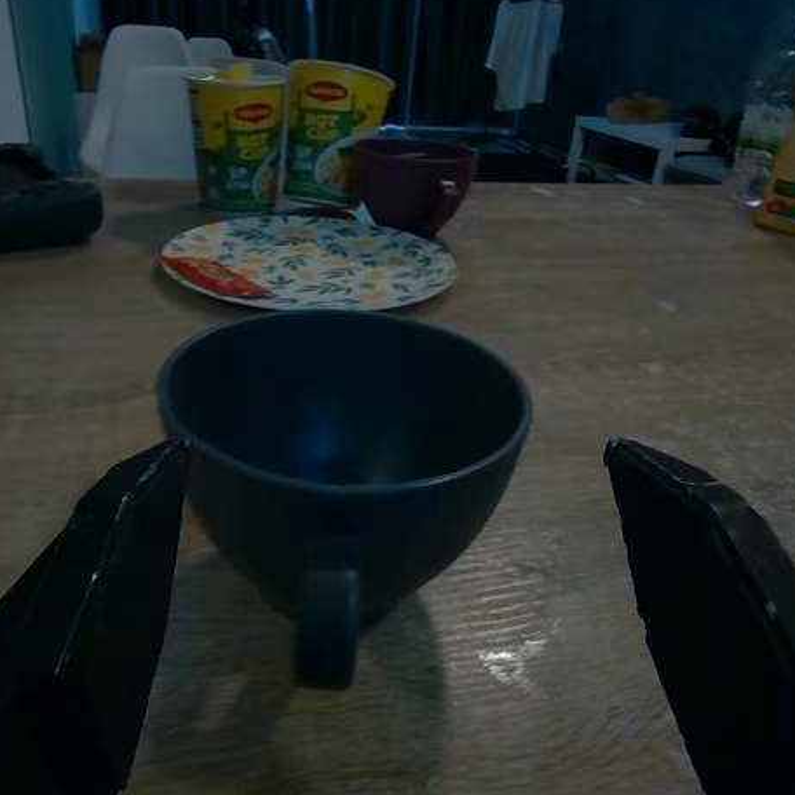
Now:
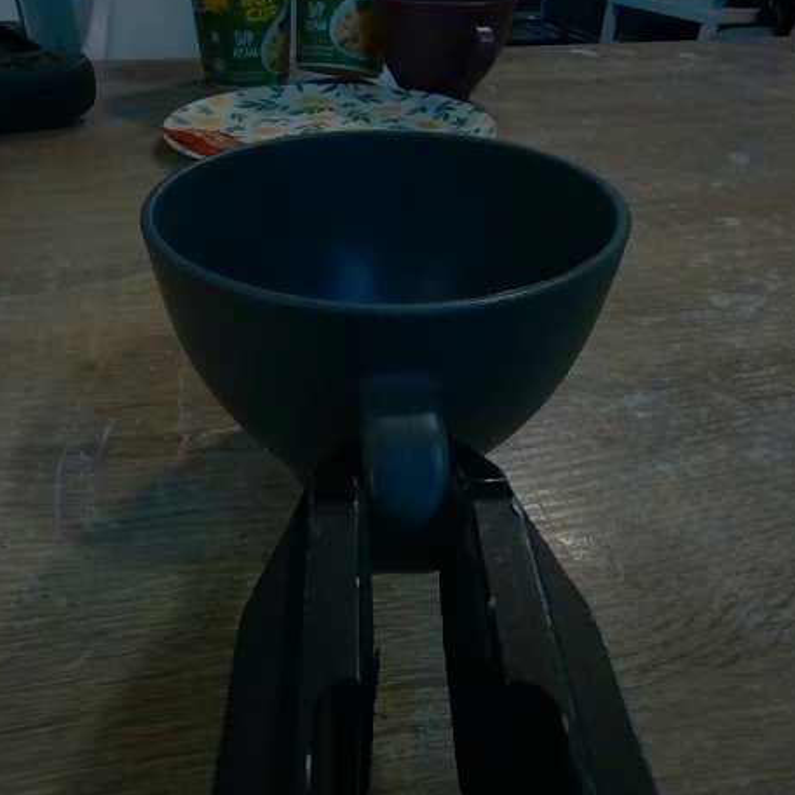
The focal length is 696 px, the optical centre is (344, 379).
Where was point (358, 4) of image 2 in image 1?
[340, 150]
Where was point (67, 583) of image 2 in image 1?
hidden
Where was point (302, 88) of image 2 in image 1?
[287, 219]
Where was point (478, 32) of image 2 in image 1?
[443, 185]
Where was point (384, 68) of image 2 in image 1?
[361, 204]
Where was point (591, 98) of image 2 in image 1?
[544, 240]
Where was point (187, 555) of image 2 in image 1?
[174, 660]
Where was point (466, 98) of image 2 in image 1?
[432, 237]
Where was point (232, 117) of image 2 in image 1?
[223, 245]
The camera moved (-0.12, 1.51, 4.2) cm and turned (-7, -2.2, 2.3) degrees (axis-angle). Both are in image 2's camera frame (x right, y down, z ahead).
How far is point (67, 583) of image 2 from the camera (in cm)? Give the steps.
In image 1: hidden, so can't triangulate
Depth by eye ≈ 15.1 cm
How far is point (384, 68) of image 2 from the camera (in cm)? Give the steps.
In image 1: (361, 204)
Lens distortion: small
Without the rotation = (361, 204) rotated by (7, 2.2, -2.3) degrees = (380, 109)
Shift in y = 109 - 68 = 41 px
Pixels from centre = 109 - 379 = -270 px
Depth = (focal length * move down - pixels from centre * move ahead) / shift = (696 * 1.51 - (-270) * 4.2) / 41 = (1050.96 - (-1134)) / 41 = 2184.96 / 41 = 53.3 cm
